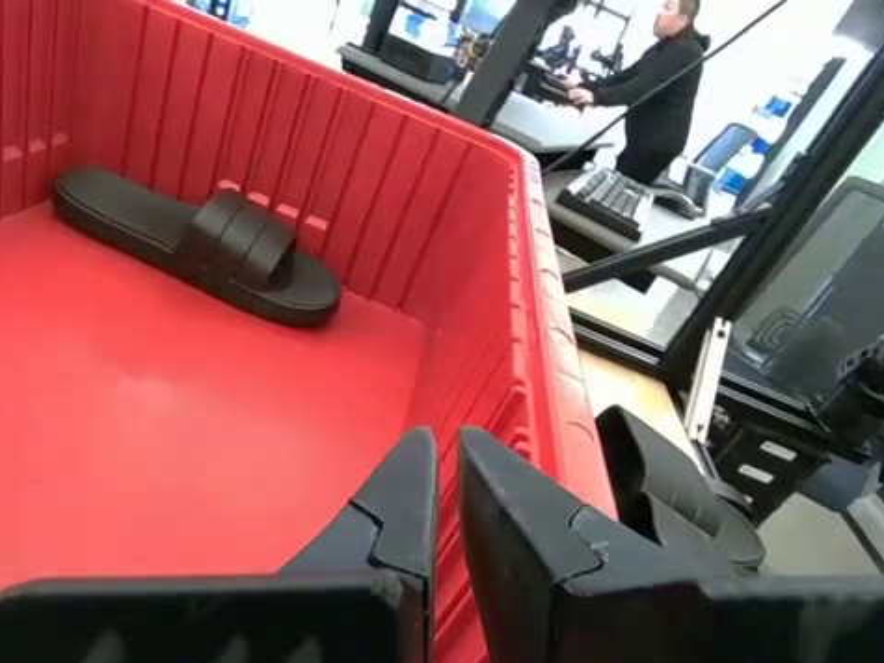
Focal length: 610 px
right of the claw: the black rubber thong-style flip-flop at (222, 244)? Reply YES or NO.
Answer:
NO
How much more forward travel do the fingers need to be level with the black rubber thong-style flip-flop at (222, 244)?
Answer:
33.0 centimeters
